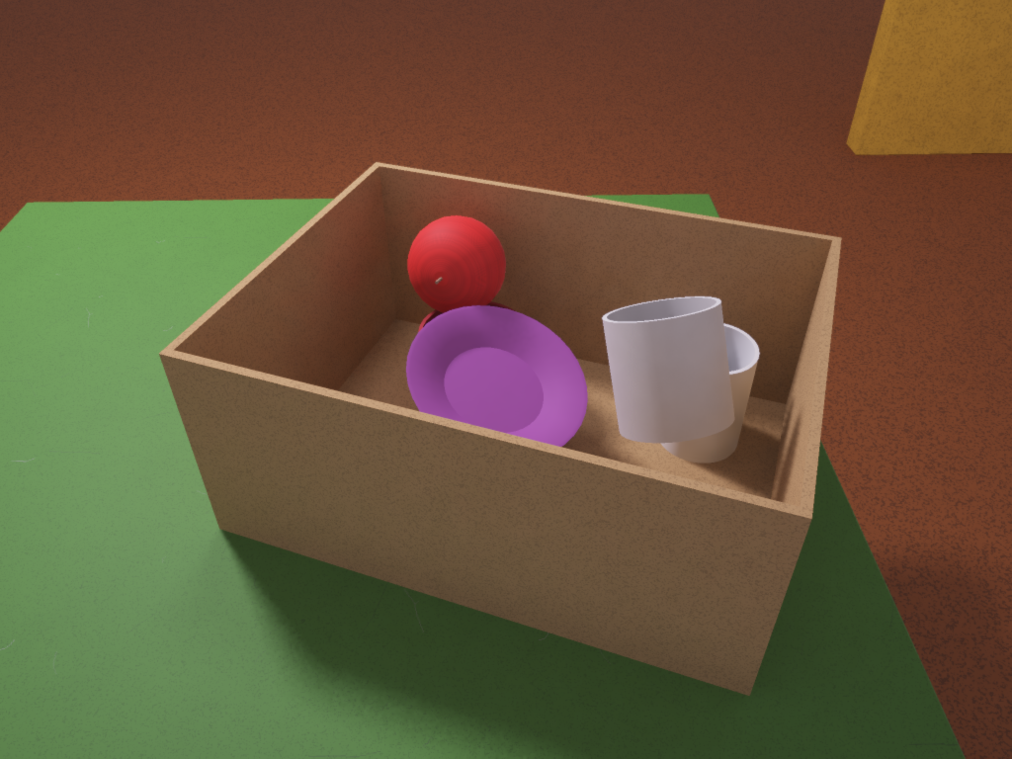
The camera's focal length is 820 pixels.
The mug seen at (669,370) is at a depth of 52cm.
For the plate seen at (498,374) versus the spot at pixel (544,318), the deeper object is the spot at pixel (544,318).
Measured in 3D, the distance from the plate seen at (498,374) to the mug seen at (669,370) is 16cm.
